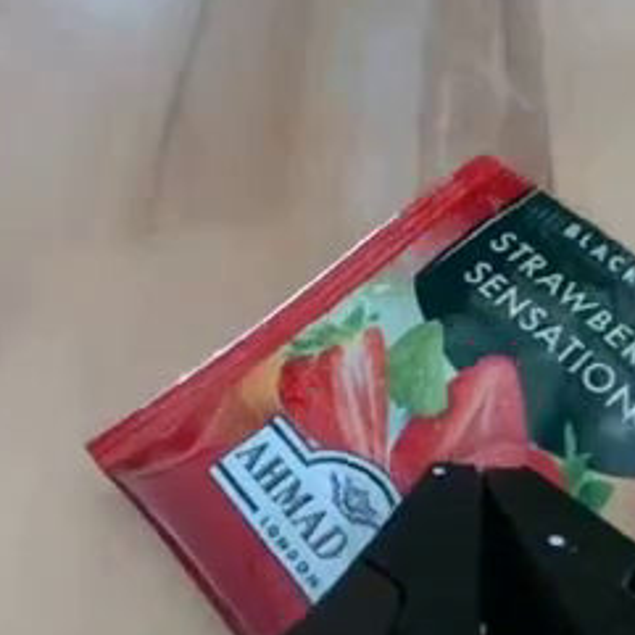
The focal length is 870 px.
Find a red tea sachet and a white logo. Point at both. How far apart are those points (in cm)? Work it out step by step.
Red tea sachet: at (486, 346), depth ≈ 11.2 cm
White logo: at (317, 501), depth ≈ 10.7 cm
Offset across the image ≈ 2.9 cm
Depth offset = 11.2 - 10.7 = 0.5 cm
Distance = sqrt(offset across the image^2 + depth offset^2) = sqrt(2.9^2 + 0.5^2) = 2.9 cm
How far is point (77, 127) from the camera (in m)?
0.148
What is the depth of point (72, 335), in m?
0.127
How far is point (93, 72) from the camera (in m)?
0.155
